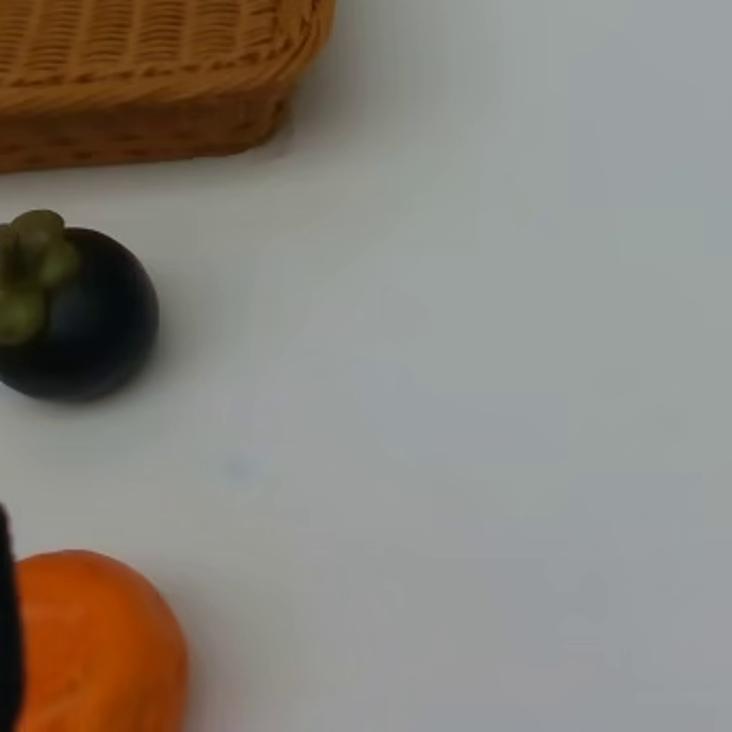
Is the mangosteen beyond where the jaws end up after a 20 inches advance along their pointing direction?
No.
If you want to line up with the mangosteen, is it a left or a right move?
Left.
